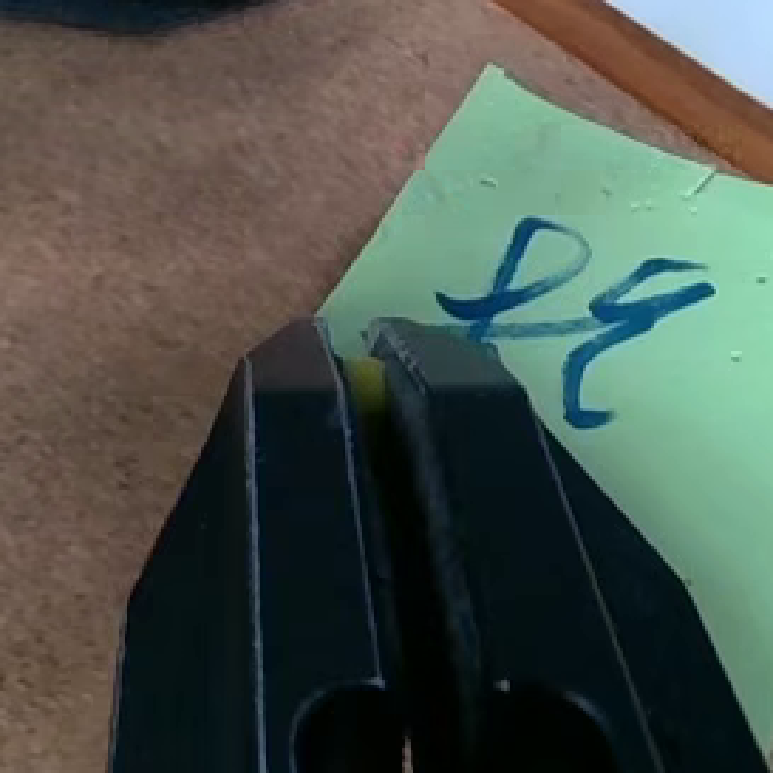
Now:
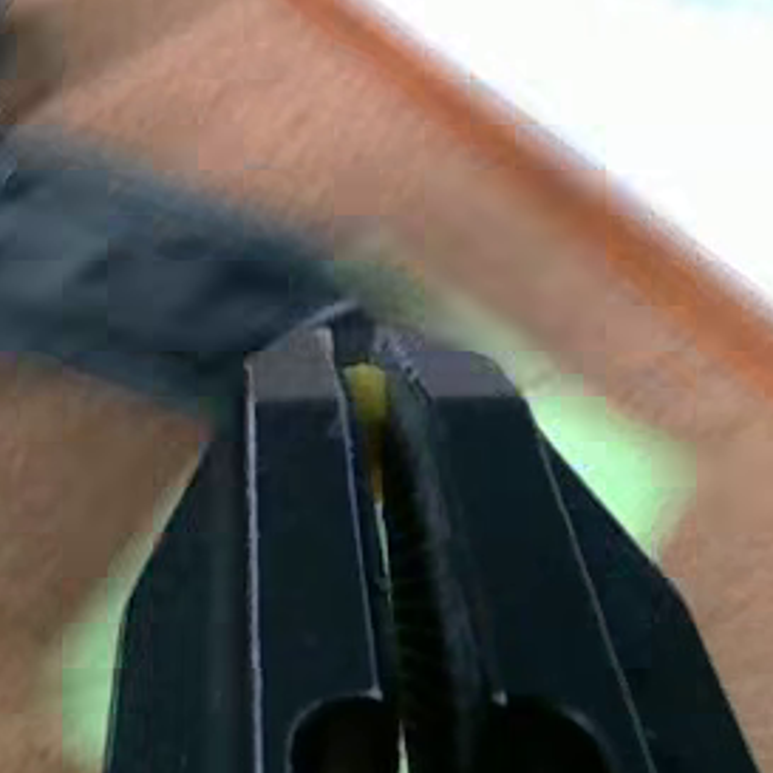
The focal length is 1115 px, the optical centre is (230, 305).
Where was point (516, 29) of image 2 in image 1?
out of view
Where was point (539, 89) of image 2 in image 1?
out of view
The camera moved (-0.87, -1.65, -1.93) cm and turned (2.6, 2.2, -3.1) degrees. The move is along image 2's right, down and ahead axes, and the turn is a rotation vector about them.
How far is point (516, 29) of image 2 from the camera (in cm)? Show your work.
Match in image 1: out of view, so can't triangulate
Depth ≈ 32.7 cm
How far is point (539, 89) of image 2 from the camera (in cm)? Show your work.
Match in image 1: out of view, so can't triangulate
Depth ≈ 31.1 cm
